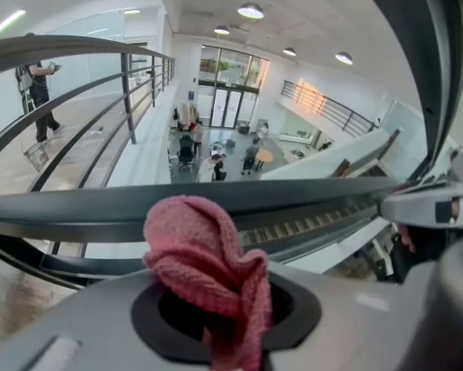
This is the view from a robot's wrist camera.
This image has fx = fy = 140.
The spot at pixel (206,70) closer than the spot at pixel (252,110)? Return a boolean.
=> True
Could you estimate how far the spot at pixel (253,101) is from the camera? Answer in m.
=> 7.63m.
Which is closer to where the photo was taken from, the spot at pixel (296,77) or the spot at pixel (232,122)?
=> The spot at pixel (296,77).
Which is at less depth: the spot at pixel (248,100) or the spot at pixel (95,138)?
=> The spot at pixel (95,138).
